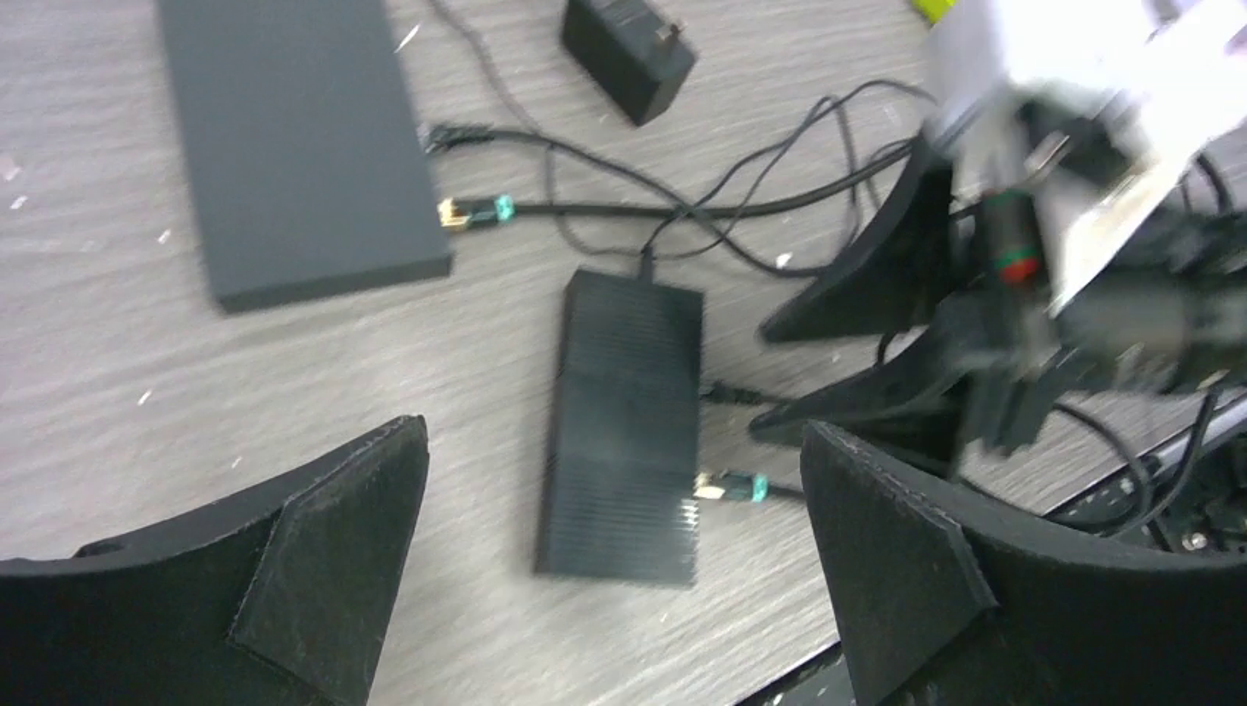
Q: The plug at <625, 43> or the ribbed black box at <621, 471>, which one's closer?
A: Weighing the ribbed black box at <621, 471> against the plug at <625, 43> for camera distance, the nearer is the ribbed black box.
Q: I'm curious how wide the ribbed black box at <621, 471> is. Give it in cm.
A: In reality, the ribbed black box at <621, 471> is 6.6 cm wide.
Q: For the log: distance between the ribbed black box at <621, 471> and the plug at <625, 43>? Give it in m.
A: The estimated distance from the plug at <625, 43> to the ribbed black box at <621, 471> is 0.216 m.
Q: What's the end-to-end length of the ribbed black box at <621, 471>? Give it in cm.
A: At full length, the ribbed black box at <621, 471> measures close to 13.4 cm.
